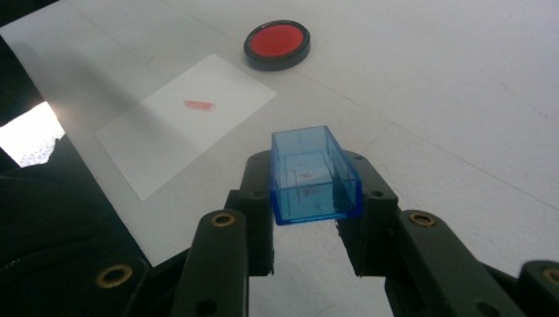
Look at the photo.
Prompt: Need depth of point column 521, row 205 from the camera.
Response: Roughly 17.7 centimetres.

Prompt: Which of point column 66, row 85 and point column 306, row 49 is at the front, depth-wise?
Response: Point column 306, row 49.

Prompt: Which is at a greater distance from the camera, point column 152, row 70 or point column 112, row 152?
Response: Point column 152, row 70.

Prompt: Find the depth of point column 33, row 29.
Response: Roughly 41.6 centimetres.

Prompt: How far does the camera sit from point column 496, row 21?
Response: Roughly 27.5 centimetres.

